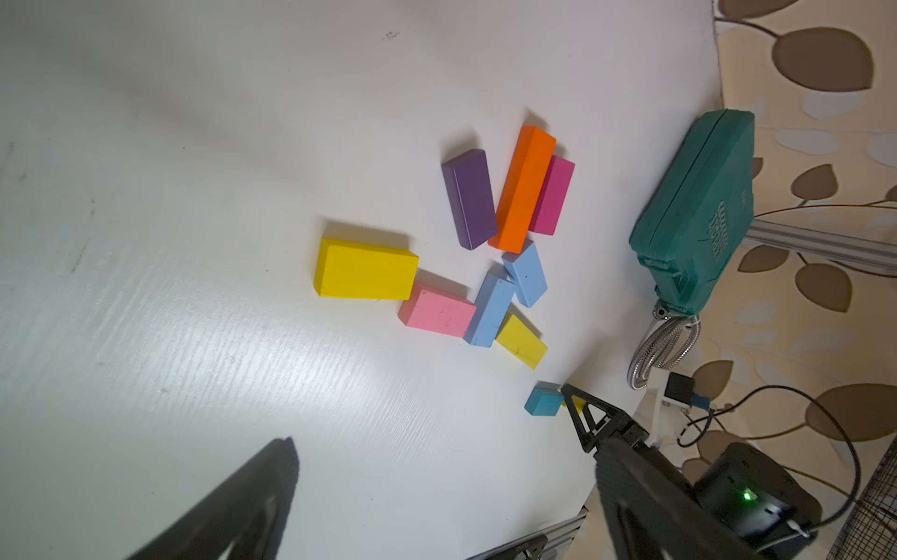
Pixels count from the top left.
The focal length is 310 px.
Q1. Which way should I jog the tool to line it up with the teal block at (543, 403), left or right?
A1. Right

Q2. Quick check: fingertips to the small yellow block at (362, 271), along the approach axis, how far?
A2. 11 cm

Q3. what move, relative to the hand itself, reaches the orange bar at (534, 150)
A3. 6 cm right, 6 cm up and 19 cm forward

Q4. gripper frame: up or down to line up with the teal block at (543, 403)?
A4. Down

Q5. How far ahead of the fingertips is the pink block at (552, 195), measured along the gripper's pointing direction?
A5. 20 cm

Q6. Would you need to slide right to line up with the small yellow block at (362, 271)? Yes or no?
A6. No

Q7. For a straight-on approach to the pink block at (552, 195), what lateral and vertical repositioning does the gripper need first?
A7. 9 cm right and 3 cm up

